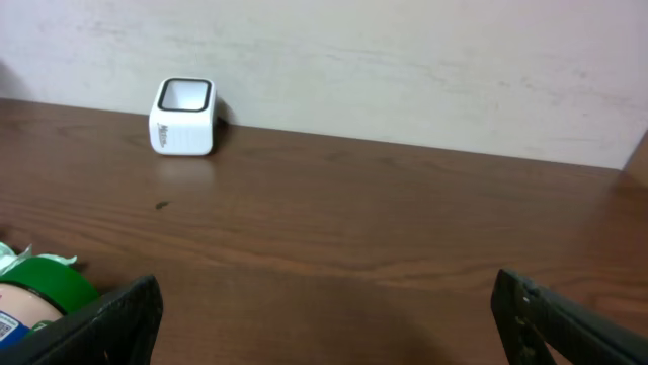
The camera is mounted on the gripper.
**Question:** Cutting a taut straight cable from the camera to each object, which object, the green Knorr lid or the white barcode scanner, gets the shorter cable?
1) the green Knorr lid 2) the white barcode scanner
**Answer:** 1)

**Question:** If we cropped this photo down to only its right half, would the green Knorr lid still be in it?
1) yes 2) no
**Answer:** 2)

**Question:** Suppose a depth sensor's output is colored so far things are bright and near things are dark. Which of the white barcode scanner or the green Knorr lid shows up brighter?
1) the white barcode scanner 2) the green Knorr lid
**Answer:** 1)

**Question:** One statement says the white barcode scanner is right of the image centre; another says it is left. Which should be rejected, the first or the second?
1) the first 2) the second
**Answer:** 1)

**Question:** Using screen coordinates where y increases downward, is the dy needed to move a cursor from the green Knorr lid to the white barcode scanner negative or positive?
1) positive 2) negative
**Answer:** 2)

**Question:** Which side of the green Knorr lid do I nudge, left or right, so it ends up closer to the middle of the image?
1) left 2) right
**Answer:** 1)

